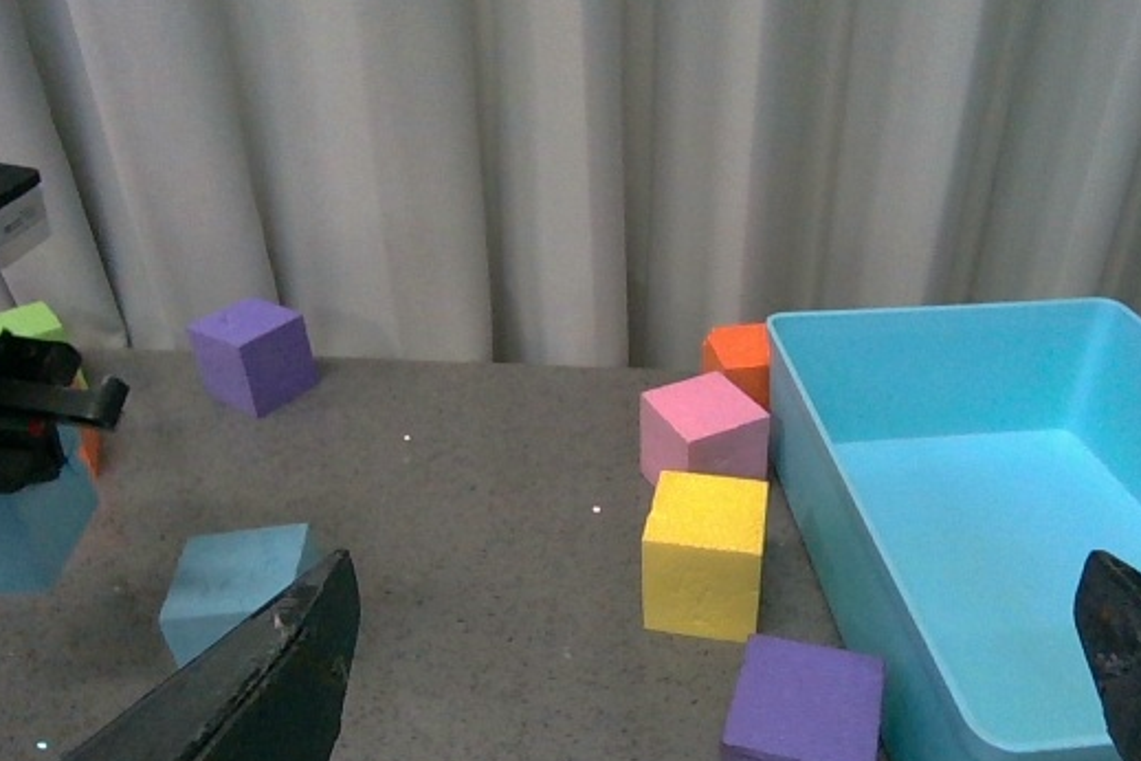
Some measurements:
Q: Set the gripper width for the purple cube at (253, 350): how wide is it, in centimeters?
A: 8.1 centimeters
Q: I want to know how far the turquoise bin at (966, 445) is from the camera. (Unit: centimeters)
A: 60.4 centimeters
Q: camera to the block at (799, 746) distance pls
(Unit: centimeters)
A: 32.9 centimeters
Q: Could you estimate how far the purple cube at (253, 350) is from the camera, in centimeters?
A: 62.2 centimeters
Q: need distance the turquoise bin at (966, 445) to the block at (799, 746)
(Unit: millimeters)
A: 335 millimeters
